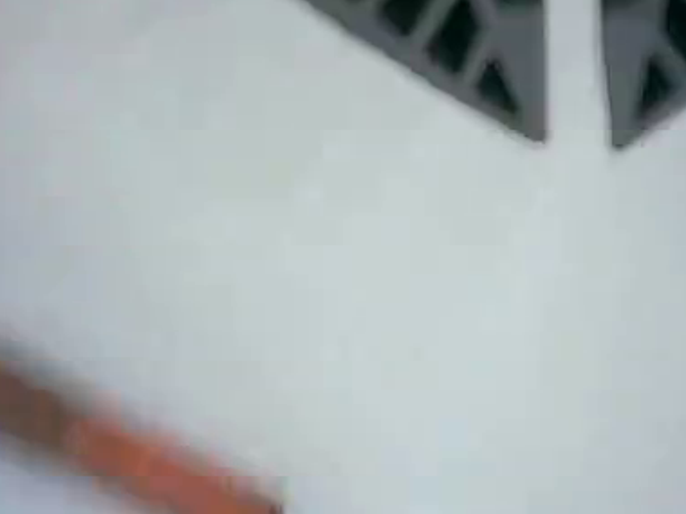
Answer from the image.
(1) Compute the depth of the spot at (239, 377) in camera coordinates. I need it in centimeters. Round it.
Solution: 23
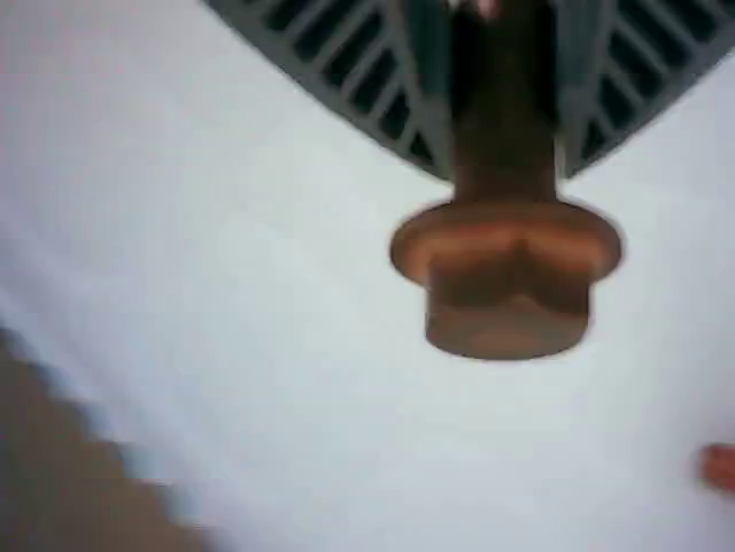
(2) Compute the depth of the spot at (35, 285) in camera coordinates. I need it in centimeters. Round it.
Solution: 20
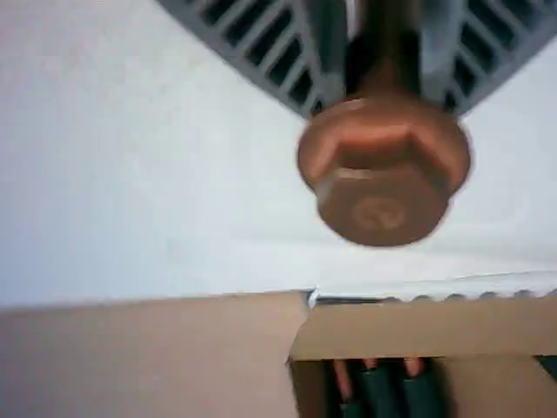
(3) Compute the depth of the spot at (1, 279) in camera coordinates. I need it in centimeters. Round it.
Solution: 30
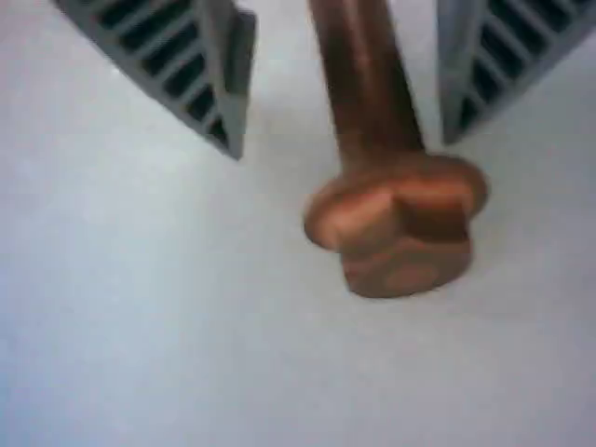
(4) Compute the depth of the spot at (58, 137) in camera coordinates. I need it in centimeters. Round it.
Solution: 12
